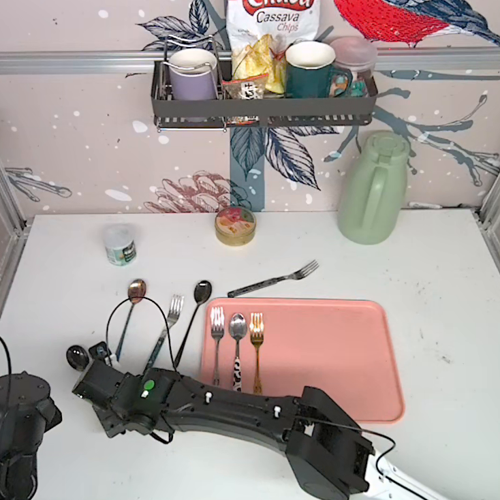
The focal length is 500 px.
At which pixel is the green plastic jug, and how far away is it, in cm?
(370, 204), 102.8 cm
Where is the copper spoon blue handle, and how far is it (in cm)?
(136, 290), 108.2 cm
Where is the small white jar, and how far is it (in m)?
(119, 240), 1.111 m
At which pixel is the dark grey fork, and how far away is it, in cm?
(304, 272), 112.3 cm
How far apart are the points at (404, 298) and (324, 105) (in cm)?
46.9
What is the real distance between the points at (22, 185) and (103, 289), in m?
0.348
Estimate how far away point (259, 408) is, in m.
0.615
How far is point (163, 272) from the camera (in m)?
1.123
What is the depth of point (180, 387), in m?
0.674
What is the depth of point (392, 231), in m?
1.191
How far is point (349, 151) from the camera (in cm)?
117.1
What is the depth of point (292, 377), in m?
0.953
